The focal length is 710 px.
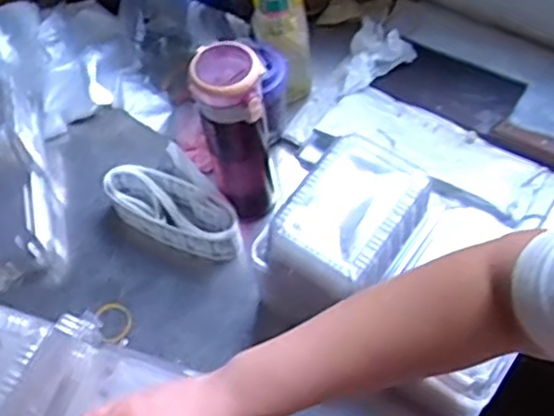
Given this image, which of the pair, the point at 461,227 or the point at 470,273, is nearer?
the point at 470,273

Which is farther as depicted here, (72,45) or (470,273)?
(72,45)

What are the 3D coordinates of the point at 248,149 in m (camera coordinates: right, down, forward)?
(-0.031, -0.064, 0.777)

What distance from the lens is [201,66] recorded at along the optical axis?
0.697 metres

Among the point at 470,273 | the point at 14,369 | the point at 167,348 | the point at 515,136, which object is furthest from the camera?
the point at 515,136

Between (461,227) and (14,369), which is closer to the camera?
(14,369)

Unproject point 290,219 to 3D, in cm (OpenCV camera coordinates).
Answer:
(1.3, 1.1, 66.2)

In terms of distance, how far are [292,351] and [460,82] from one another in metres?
0.581

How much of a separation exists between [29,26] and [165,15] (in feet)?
0.621

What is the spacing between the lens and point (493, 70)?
93.9 centimetres

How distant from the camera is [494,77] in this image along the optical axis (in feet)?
3.080

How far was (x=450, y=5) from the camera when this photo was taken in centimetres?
99.0

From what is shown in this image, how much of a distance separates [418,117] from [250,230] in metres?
0.260

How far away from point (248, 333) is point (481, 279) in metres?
0.357

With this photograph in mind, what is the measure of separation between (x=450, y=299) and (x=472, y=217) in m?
0.314

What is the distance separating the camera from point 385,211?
2.213 feet

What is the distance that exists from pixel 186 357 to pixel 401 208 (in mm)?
286

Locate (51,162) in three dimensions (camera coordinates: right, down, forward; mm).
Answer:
(-292, -58, 921)

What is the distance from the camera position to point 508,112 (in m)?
0.897

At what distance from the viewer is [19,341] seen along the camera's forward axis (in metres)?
0.537

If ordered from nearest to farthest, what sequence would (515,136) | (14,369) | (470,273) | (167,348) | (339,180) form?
(470,273) < (14,369) < (339,180) < (167,348) < (515,136)

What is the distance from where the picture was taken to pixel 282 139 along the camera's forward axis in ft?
3.011

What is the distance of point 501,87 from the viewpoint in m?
0.931
